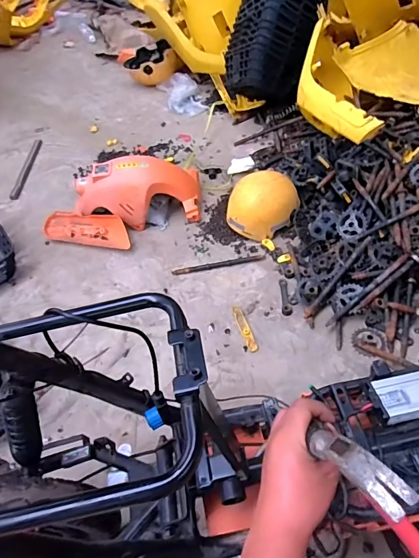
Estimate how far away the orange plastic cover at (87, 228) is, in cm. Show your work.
Opposite edges: (44, 223), (128, 234)
True size: about 29.7 cm
Size in the image = sqrt((128 - 44)^2 + (234 - 223)^2) = 85 px
Focal length: about 410 px
Depth = focal length * true size / size in the image = 410 * 29.7 / 85 = 143.3 cm
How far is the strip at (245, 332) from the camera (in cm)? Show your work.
Opposite edges: (235, 306), (254, 352)
True size: about 13.8 cm
Size in the image = sqrt((254 - 235)^2 + (352 - 306)^2) = 50 px
Depth = focal length * true size / size in the image = 410 * 13.8 / 50 = 113.2 cm
